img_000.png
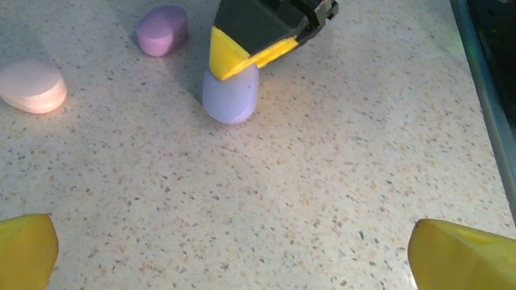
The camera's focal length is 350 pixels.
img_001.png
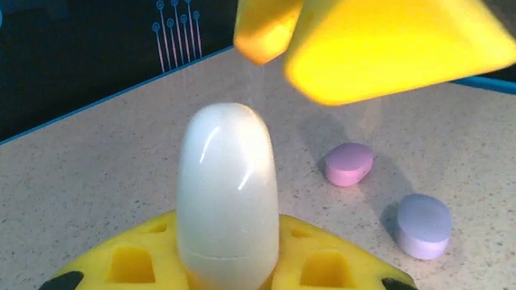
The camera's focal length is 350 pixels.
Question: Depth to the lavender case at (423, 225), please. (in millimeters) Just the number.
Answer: 285

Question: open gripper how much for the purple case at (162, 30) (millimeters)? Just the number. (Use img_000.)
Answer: 57

